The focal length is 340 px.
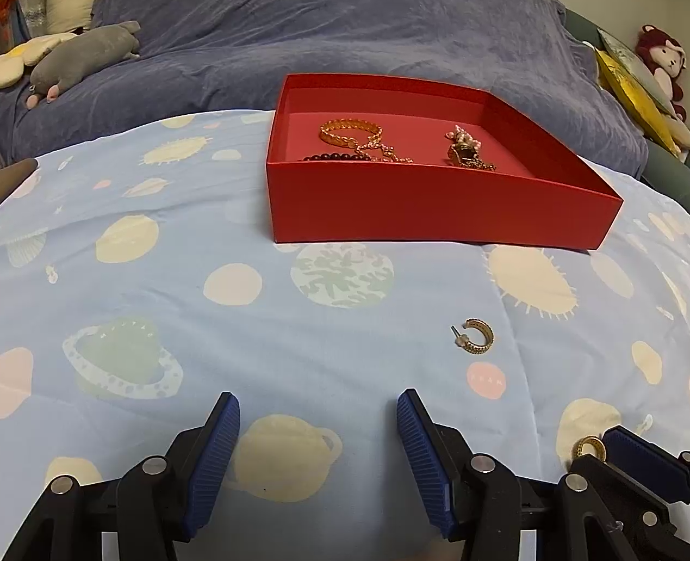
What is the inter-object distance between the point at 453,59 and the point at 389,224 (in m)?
0.964

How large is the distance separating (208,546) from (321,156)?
0.258 metres

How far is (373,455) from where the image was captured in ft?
0.359

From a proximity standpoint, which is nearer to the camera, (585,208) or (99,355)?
(99,355)

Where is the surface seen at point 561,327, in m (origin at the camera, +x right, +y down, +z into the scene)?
(0.124, 0.023, 0.161)

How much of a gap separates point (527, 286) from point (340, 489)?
0.153 meters

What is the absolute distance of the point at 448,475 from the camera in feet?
0.233

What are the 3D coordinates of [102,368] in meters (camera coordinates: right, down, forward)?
(-0.110, 0.037, 0.120)

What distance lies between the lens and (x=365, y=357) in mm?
139

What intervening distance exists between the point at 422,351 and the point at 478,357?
27 millimetres

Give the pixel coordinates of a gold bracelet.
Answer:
[350, 133]

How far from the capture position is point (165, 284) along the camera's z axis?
6.24 inches

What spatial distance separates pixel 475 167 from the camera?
26.0 centimetres

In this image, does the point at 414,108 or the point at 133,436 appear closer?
the point at 133,436

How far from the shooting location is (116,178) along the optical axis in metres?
0.241

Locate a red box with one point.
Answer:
(427, 211)

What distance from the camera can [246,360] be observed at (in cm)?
13.3

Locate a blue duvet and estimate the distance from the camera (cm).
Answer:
(345, 32), 88.3 cm

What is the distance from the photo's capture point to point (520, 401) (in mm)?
129

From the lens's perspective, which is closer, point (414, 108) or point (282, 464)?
point (282, 464)
